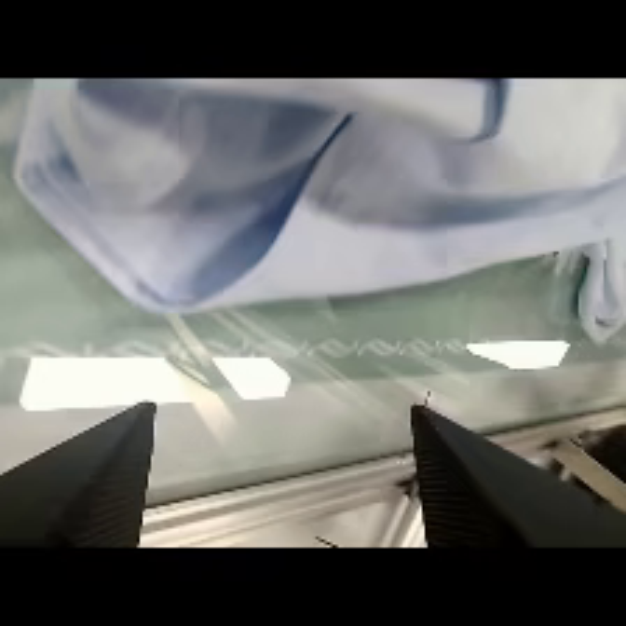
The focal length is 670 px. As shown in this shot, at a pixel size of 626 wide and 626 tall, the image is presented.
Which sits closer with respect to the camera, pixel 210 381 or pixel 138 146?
pixel 138 146

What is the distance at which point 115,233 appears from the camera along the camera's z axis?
0.222 meters

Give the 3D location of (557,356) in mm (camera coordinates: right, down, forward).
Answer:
(201, 25, 506)

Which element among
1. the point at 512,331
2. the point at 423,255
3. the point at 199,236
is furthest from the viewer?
the point at 512,331

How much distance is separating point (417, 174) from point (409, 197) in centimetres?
1.1

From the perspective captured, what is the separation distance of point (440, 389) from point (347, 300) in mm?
127

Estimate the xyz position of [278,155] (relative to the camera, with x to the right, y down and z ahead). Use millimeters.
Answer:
(-5, -64, 253)

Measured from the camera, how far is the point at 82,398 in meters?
0.241

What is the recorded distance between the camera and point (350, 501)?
39.4cm

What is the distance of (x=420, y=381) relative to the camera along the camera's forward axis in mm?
391

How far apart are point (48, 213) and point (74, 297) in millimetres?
30

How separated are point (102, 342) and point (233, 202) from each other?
0.228 feet

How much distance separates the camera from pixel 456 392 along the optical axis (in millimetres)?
427

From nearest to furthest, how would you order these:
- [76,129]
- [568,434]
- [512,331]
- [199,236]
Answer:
1. [76,129]
2. [199,236]
3. [512,331]
4. [568,434]

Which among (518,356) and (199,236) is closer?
(199,236)

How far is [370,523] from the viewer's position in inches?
16.80

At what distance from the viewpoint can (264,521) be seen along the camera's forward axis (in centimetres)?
34.3

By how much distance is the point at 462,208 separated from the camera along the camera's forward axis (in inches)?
12.64

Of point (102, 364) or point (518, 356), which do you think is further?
point (518, 356)

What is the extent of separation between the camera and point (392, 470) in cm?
40.7

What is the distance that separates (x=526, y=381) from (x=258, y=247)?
31.3cm

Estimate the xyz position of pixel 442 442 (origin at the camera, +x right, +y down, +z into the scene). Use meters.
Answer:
(0.023, 0.018, 0.104)

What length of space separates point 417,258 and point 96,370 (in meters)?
0.148
